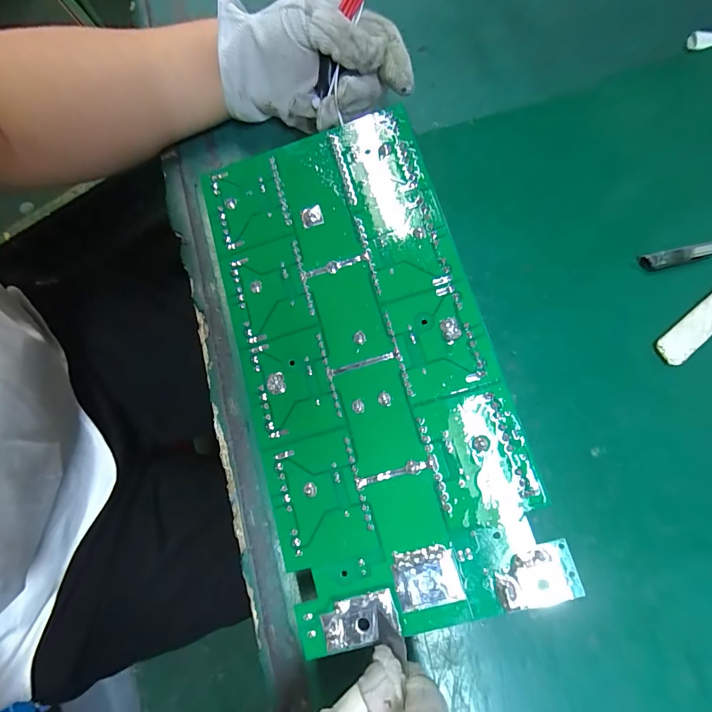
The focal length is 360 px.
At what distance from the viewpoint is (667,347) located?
253 millimetres

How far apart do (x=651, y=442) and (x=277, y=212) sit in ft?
0.948

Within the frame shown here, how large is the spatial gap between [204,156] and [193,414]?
0.779 feet

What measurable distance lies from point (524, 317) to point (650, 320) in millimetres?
93

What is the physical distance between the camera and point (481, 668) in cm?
21.0

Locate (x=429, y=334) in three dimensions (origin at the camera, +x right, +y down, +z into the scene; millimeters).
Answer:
(40, -12, 197)

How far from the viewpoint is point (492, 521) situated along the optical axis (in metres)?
0.179

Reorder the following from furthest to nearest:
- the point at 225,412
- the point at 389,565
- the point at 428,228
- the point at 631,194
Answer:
the point at 631,194, the point at 225,412, the point at 428,228, the point at 389,565

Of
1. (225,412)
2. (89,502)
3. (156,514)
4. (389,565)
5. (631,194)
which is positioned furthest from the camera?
(631,194)

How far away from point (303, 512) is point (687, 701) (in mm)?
250

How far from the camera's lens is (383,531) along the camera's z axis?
18.4 centimetres

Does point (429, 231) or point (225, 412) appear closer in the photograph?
point (429, 231)

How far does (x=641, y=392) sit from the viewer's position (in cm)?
24.7

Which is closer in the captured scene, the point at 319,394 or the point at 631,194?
the point at 319,394

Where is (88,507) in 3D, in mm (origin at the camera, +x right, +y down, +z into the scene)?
(-230, 130, 306)

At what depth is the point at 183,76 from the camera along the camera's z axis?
0.260 m

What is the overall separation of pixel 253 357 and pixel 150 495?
24.1 cm

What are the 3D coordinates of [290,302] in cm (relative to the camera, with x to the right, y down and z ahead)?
(-3.9, -3.2, 21.1)

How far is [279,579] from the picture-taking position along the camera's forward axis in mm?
220

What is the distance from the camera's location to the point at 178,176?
0.951ft

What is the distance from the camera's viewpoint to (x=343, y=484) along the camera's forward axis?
0.191m

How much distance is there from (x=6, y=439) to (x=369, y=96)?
31.0 centimetres
